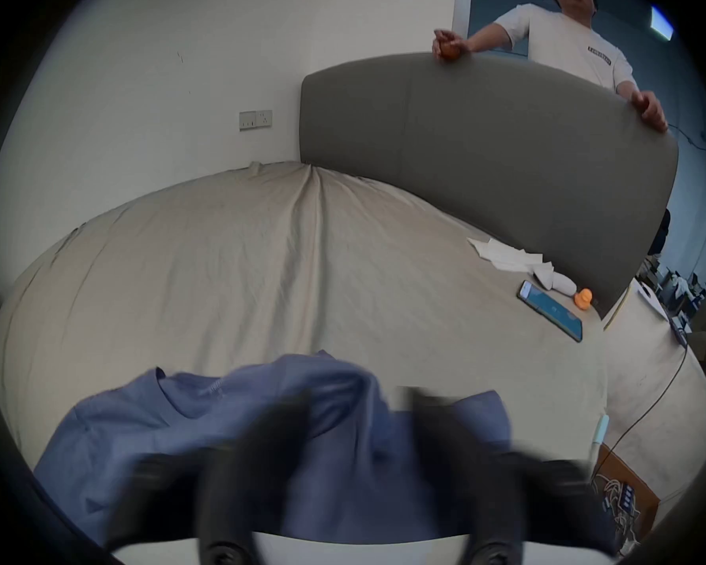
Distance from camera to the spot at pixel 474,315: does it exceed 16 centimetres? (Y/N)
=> Y
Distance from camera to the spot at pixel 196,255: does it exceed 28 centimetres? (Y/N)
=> Y
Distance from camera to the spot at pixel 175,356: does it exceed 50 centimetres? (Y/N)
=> N
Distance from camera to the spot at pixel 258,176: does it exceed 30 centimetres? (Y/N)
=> Y
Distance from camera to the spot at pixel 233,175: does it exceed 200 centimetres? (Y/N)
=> N
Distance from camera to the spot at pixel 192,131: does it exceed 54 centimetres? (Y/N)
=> Y
